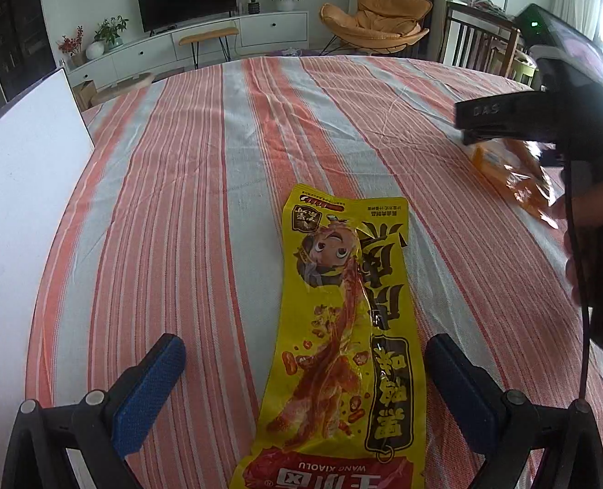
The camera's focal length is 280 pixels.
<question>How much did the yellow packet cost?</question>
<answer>Can't tell from the photo</answer>
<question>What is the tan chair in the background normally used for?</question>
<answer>Sitting on</answer>
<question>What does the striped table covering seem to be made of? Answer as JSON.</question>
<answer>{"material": "fabric"}</answer>
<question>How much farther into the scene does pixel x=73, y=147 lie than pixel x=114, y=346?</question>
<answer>~2.9 inches</answer>
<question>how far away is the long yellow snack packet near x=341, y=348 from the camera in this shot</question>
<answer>~3.9 inches</answer>
